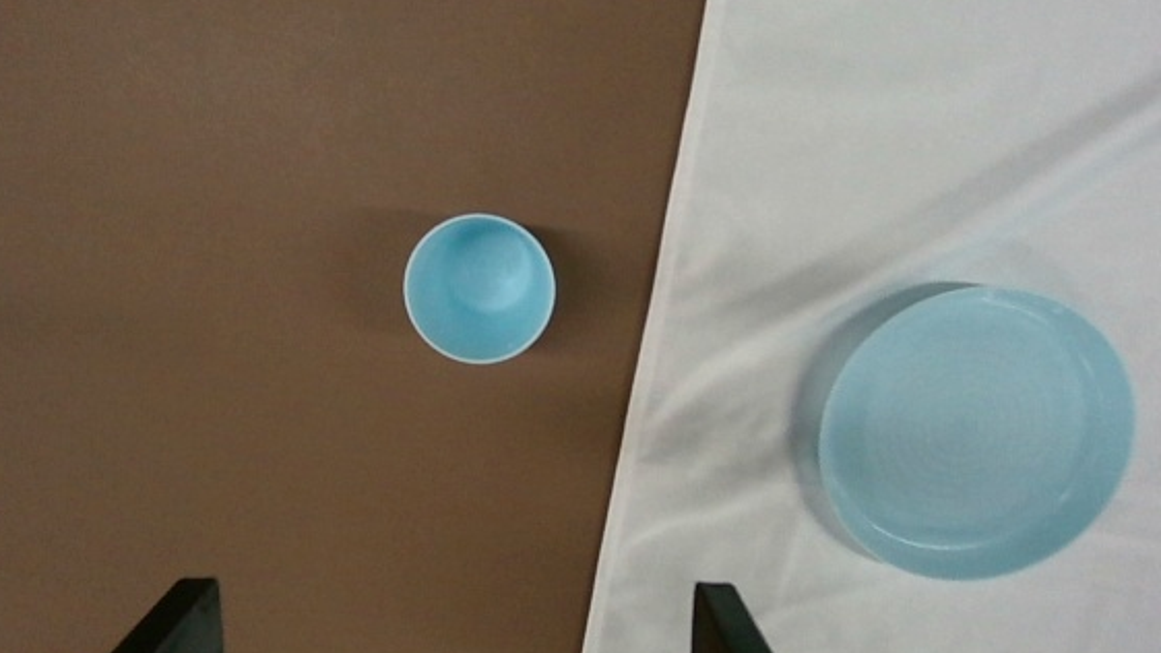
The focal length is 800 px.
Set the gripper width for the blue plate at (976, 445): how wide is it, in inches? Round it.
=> About 7 in, judging by the image.
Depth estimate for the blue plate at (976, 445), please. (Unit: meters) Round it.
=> That's 0.49 m.
